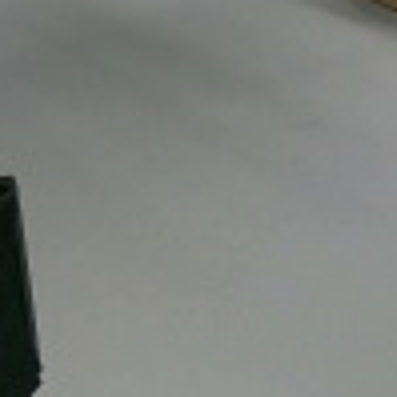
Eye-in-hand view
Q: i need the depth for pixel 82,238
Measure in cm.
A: approximately 27.5 centimetres
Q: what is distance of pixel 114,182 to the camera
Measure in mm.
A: approximately 291 millimetres
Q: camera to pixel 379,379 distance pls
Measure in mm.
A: approximately 201 millimetres
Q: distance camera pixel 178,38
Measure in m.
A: approximately 0.348 metres
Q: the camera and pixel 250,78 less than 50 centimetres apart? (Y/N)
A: Y
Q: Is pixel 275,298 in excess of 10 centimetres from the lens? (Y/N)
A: Y
